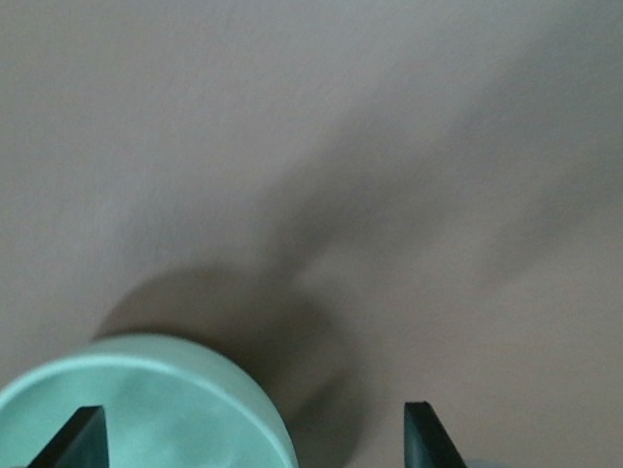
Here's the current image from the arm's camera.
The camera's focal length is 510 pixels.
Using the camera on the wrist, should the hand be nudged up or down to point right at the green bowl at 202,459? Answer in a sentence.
Move down in the image.

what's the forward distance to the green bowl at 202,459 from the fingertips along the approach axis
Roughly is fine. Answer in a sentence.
It's 6 centimetres.

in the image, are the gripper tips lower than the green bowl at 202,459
No.

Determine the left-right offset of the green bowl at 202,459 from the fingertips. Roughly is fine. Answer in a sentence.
I'd say 3 centimetres to the left.

